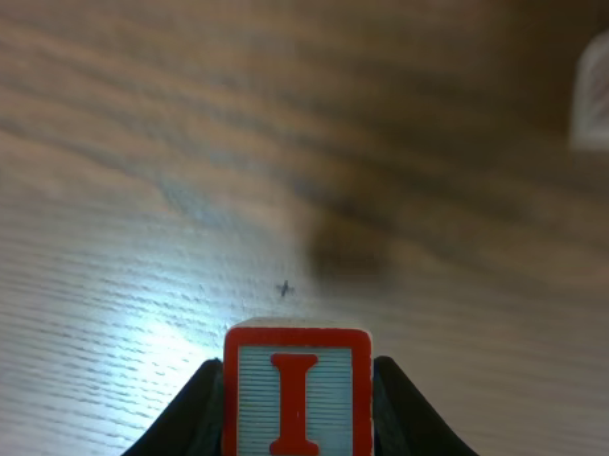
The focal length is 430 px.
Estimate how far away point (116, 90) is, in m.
0.142
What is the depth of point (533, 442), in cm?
15.3
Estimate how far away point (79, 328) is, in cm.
15.6
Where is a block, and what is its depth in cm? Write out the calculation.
Position in the image: (299, 423)
Edges: (225, 397), (371, 397)
Apparent span = 371 - 225 = 146 px
Physical span: about 2.8 cm
Depth = focal length * physical span / apparent span = 430 * 2.8 / 146 = 8.2 cm
